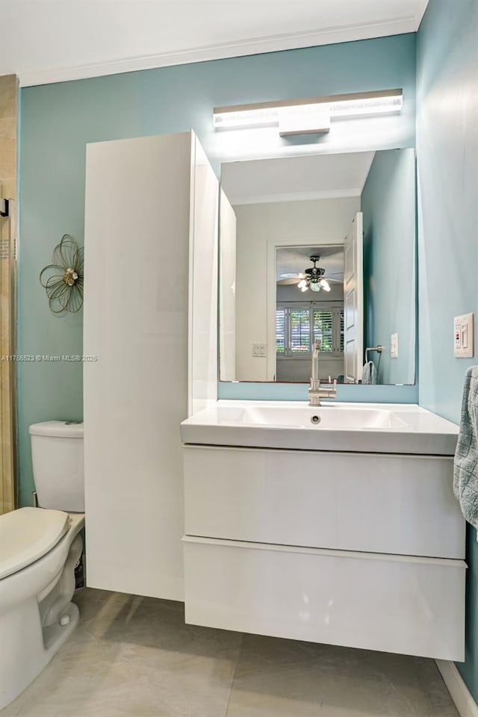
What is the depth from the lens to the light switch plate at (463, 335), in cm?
110.4
